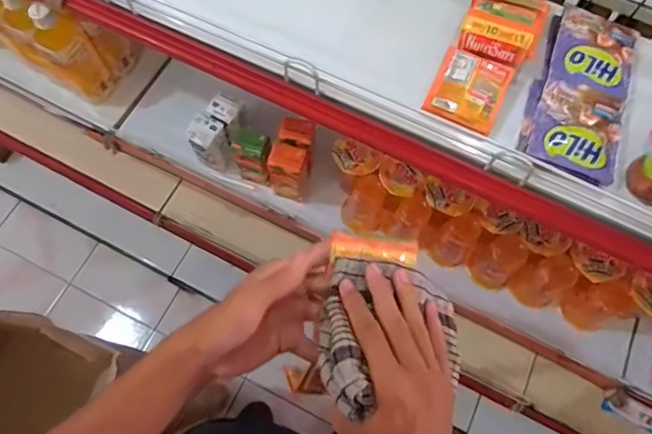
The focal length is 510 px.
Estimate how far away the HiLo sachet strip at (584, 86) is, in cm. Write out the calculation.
Edge pixels: (595, 15), (563, 171)
True size ≈ 17.4 cm
Size in pixels = √((595 - 563)² + (171 - 15)²) = 159 px
Distance = focal length × true size / size in pixels = 510 × 17.4 / 159 = 55.8 cm
